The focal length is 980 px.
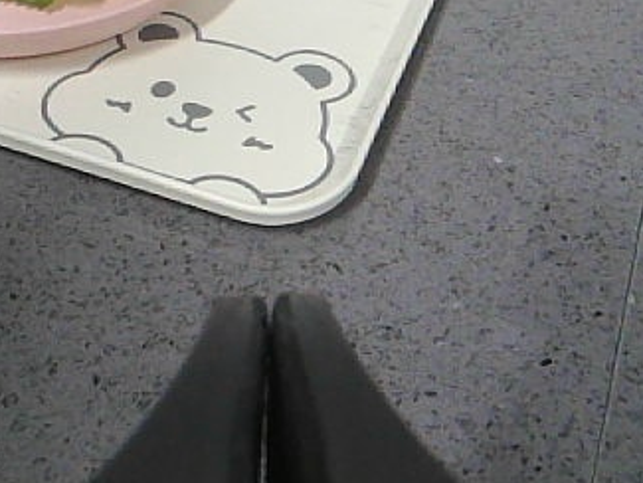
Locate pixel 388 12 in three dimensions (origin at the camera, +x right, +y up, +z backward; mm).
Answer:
(31, 105, -443)

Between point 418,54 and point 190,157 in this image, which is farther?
point 418,54

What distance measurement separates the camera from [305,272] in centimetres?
33.1

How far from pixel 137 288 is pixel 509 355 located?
11.9 cm

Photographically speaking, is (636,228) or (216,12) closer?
(636,228)

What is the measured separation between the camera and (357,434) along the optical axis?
88 mm

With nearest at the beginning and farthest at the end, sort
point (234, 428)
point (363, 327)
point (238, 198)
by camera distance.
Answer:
point (234, 428)
point (363, 327)
point (238, 198)

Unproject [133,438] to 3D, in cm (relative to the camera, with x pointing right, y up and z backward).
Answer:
(-1.6, -1.7, -8.6)

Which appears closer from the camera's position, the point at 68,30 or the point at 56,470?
the point at 56,470

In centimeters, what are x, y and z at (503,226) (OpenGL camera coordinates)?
(6.5, 0.6, -35.7)

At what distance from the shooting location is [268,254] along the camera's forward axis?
33.5cm

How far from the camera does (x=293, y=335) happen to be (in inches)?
4.16

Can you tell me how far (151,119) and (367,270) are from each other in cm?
10.5

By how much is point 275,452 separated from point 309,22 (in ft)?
1.135

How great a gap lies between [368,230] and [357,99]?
0.072 meters

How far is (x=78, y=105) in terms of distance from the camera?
372 millimetres

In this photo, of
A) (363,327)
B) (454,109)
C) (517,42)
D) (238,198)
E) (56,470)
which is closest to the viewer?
(56,470)

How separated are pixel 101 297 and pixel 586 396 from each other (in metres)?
0.152

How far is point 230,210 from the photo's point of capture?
0.337m

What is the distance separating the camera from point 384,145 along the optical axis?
1.249ft

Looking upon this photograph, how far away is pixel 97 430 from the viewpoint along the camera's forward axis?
281 millimetres

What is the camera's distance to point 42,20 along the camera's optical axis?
1.308ft

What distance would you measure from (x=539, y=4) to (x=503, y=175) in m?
0.130
